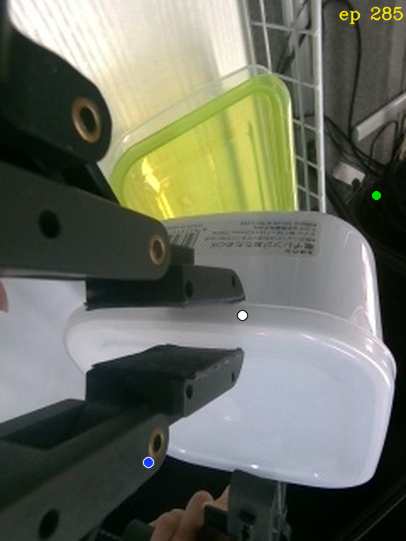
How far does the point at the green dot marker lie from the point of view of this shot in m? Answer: 1.649
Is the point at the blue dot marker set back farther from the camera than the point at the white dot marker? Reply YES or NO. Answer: NO
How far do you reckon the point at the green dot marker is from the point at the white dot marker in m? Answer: 1.751
